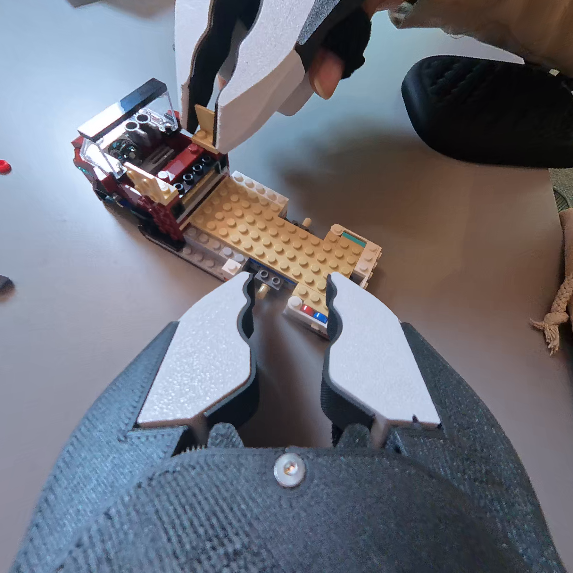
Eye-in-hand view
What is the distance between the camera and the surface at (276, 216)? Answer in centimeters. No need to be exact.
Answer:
16 cm
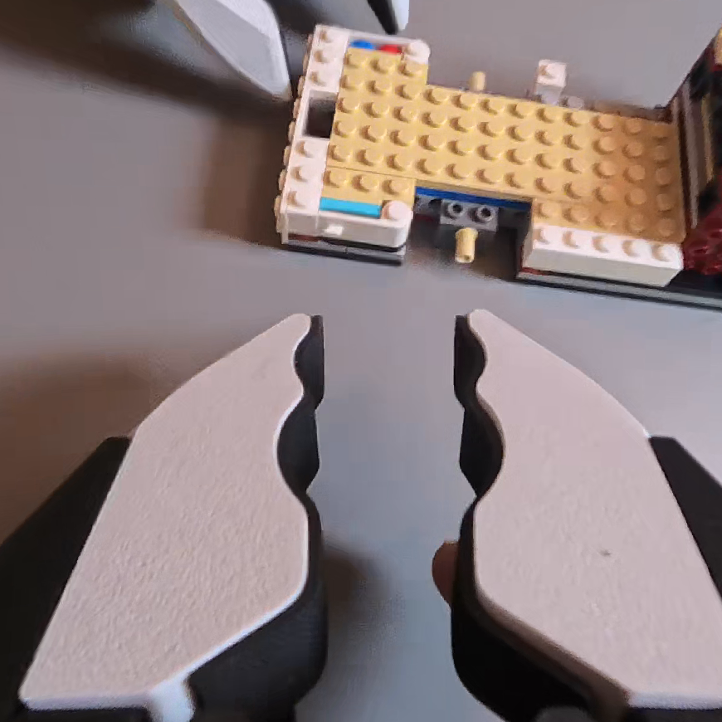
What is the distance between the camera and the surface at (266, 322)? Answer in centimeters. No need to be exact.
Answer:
18 cm
